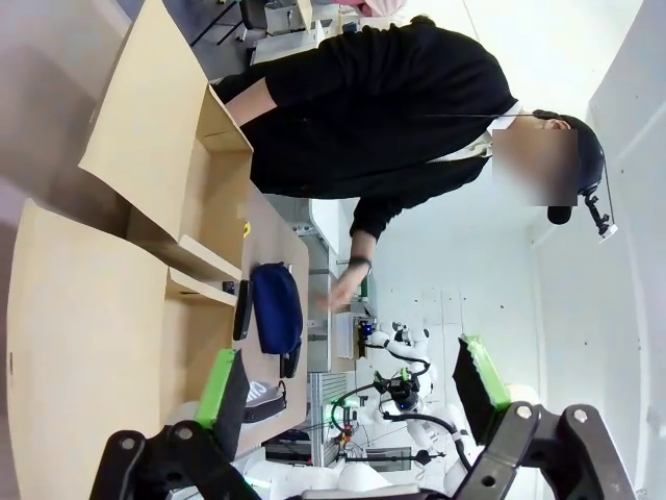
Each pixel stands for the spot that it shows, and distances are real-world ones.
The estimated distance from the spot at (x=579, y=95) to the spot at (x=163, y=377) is 2.8 m.
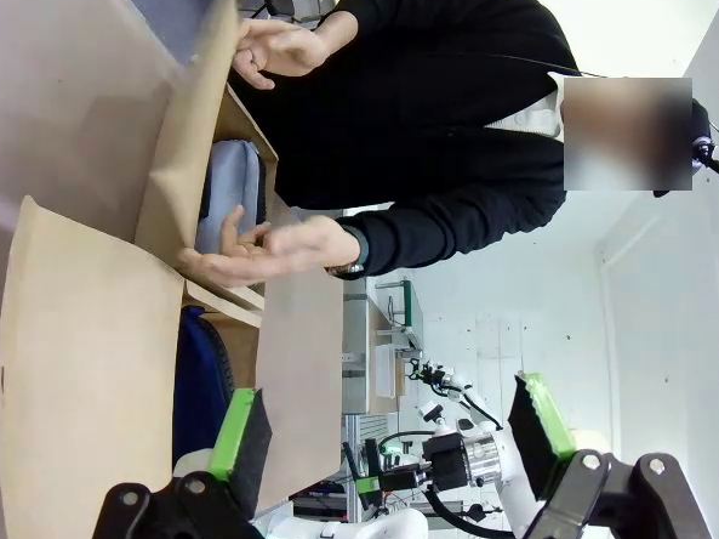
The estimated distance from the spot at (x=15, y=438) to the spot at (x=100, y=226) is 0.3 m.
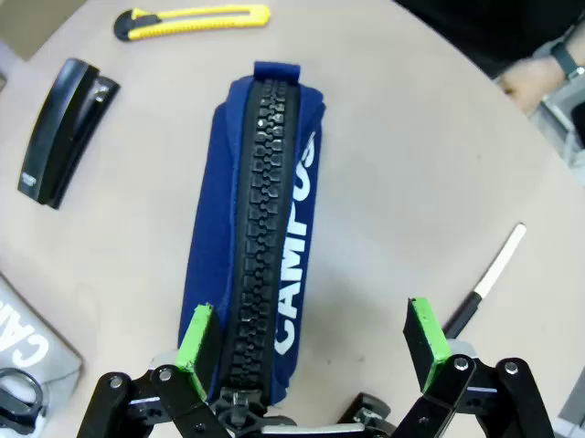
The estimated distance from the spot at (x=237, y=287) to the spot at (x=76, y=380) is 0.2 m.
